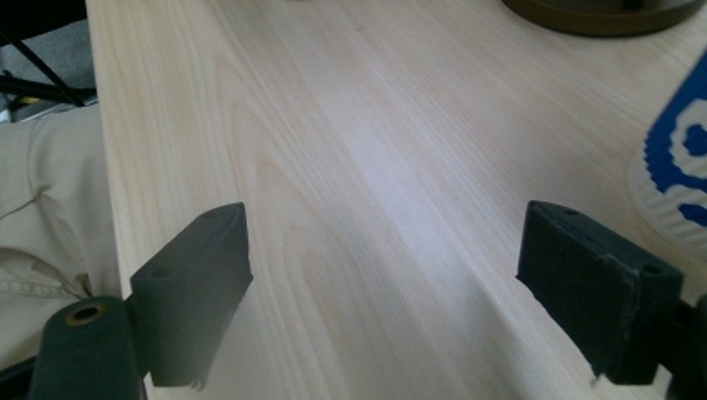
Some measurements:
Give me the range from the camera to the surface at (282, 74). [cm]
~19.2 cm
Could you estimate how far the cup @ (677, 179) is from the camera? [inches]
~4.3 in
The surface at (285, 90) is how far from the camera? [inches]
~7.3 in
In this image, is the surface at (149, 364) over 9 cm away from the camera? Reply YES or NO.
NO
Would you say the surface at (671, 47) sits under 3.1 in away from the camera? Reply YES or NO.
NO
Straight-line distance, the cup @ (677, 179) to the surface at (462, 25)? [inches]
~5.0 in
